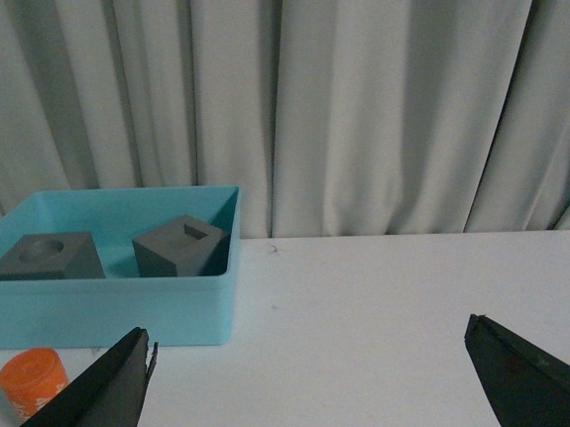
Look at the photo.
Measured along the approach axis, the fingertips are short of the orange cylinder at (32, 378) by 140 mm.
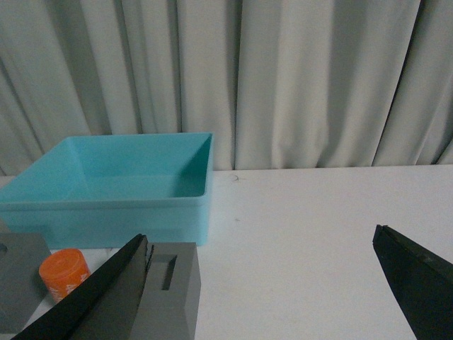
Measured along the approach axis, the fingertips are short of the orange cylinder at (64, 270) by 141 mm.
